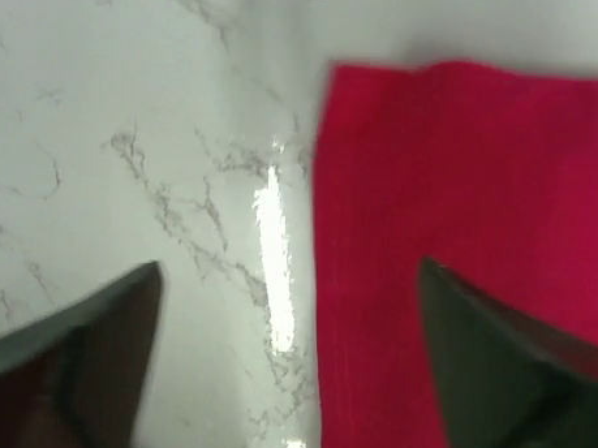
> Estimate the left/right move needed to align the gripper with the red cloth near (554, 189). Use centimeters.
right by 11.8 centimeters
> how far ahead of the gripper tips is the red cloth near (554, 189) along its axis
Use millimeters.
approximately 70 millimeters
